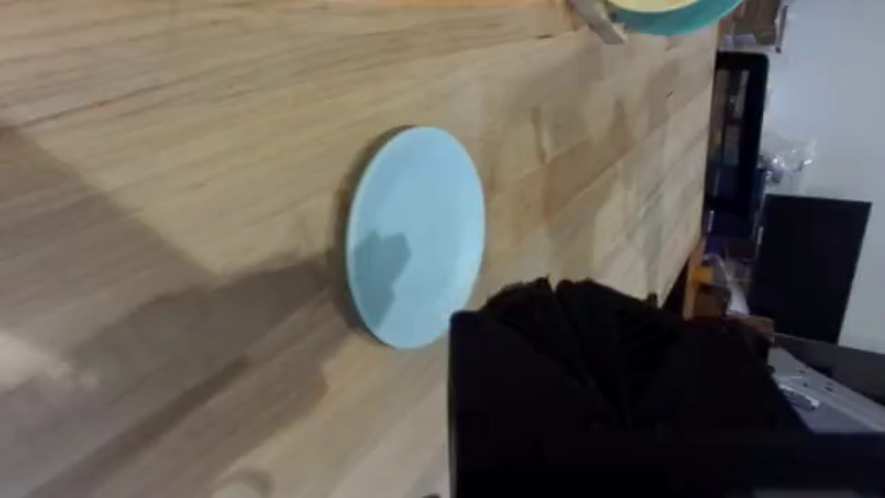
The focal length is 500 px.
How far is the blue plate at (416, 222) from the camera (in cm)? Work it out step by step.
Physical span ~ 11.3 cm
Edges: (415, 127), (415, 346)
Span in pixels = 346 - 127 = 219 px
Distance = focal length * physical span / span in pixels = 500 * 11.3 / 219 = 25.8 cm
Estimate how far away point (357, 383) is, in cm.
24.6
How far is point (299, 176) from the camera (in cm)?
20.2
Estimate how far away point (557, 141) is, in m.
0.404
